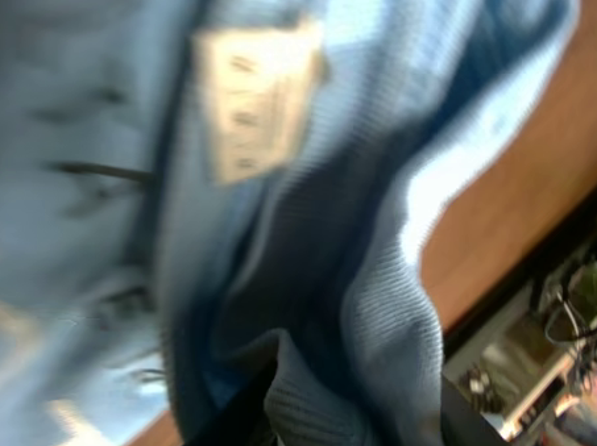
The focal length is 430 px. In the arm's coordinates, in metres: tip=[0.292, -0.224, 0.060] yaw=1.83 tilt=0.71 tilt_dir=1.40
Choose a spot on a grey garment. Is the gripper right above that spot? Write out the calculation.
Grey garment: at (290, 246)
Where the gripper would land: (256, 262)
Gap right in the picture ≈ 0.011 m
Gap up in the picture ≈ 0.000 m
Picture right, in the arm's axes = (cos(yaw), sin(yaw)) = (cos(1.83), sin(1.83)) = (-0.256, 0.967)
Picture up, in the arm's axes = (-sin(yaw), cos(yaw)) = (-0.967, -0.256)
Move = gap right × picture right + gap up × picture up = 0.011 × (-0.256, 0.967) + 0.000 × (-0.967, -0.256) = (-0.003, 0.011) m
Target = tip + move = (0.292, -0.224) + (-0.003, 0.011) = (0.289, -0.213) m
Distance to move = √((-0.003)² + 0.011²) = 0.011 m
Lined up (within 0.02 m)? 0.011 < 0.02, so yes
